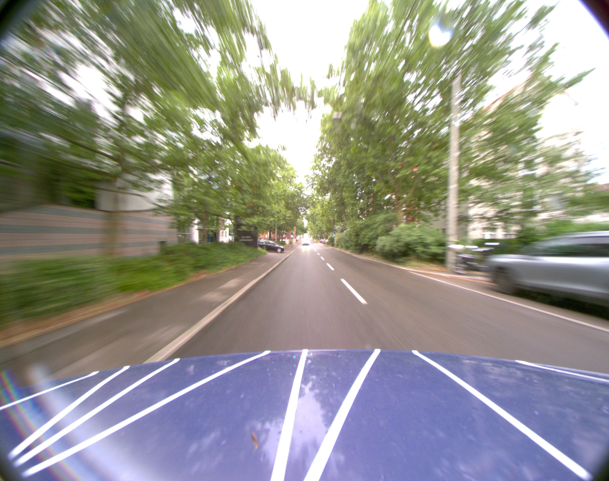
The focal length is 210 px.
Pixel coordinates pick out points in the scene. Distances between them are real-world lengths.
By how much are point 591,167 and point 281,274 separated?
1773 centimetres

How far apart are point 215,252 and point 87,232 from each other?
5.87 meters

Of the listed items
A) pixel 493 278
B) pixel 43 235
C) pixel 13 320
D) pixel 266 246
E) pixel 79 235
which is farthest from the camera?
pixel 266 246

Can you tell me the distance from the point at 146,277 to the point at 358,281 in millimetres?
7308

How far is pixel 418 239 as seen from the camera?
10.9 meters

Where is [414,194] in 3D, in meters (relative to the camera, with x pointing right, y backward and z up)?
(8.30, -16.28, 3.66)

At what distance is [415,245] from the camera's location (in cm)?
1077

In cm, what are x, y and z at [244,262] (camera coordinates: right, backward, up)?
(-397, -1387, -127)

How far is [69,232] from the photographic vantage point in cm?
941

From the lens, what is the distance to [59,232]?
8995 mm

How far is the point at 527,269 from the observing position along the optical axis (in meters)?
5.16

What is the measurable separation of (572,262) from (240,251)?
14667 millimetres

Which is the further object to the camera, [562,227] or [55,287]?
[562,227]

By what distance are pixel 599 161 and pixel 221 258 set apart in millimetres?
21175

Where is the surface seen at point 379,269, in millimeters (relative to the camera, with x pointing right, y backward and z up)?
(4007, -11622, -1454)

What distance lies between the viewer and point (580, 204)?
13.0 meters

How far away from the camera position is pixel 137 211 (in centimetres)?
1300

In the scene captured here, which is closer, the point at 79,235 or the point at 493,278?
the point at 493,278

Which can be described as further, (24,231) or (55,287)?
(24,231)

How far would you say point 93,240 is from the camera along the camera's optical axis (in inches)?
421

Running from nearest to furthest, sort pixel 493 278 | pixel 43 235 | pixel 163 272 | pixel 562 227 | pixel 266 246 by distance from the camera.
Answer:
pixel 493 278, pixel 163 272, pixel 43 235, pixel 562 227, pixel 266 246

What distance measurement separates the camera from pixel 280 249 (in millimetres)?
27253

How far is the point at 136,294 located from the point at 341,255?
17775mm
